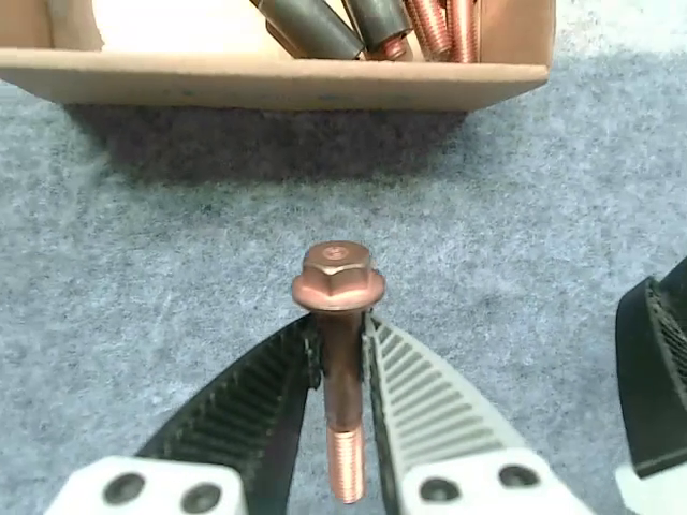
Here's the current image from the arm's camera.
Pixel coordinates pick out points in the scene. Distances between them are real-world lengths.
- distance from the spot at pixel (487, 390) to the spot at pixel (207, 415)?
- 15.0 centimetres
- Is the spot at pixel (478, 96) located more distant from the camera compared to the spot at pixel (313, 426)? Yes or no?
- no
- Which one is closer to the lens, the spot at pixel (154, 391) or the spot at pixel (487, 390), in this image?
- the spot at pixel (154, 391)
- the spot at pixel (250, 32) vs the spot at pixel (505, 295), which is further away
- the spot at pixel (505, 295)
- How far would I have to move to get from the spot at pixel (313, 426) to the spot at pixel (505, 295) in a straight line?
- 9.7 centimetres
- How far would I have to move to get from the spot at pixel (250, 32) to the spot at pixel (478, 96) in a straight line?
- 8.3 centimetres
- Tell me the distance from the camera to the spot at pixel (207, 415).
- 9.2 centimetres
